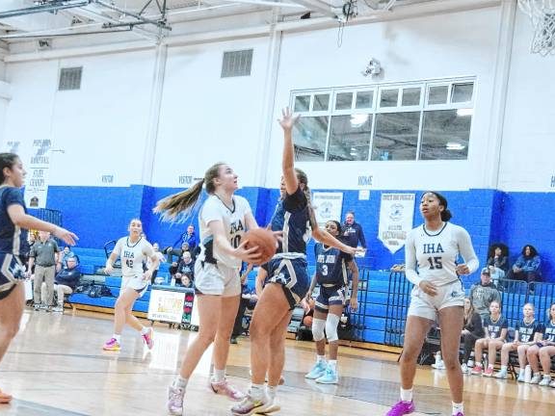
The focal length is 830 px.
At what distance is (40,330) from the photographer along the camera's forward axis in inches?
489

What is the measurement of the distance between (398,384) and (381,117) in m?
9.11

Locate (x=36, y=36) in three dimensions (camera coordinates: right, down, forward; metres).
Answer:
(-6.65, -4.74, 22.87)

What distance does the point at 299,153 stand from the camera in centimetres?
1973

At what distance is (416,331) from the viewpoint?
6546 millimetres

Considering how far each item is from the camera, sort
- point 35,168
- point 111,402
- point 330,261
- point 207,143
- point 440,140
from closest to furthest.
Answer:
point 111,402
point 330,261
point 440,140
point 207,143
point 35,168

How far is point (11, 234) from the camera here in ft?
19.0

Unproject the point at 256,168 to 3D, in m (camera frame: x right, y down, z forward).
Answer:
(-0.50, -0.96, 19.96)

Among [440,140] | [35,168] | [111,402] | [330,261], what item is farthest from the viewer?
[35,168]

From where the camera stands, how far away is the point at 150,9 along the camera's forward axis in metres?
22.7

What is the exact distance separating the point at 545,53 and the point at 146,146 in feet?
39.7

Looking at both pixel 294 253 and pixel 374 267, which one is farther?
pixel 374 267

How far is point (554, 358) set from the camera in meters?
13.2

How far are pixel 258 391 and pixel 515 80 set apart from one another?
12.0m

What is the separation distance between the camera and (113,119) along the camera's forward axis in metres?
23.5

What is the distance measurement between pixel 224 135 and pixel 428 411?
14.1m

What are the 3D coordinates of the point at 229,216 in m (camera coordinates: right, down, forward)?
(-0.36, 0.06, 6.20)

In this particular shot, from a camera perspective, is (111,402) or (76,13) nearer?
(111,402)

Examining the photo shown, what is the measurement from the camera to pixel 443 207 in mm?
6876

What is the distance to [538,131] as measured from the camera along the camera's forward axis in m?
15.9

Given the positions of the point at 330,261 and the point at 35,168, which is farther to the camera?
the point at 35,168

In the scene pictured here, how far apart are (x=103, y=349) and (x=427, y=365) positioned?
6.17 metres

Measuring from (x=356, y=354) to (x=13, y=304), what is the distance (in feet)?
33.0
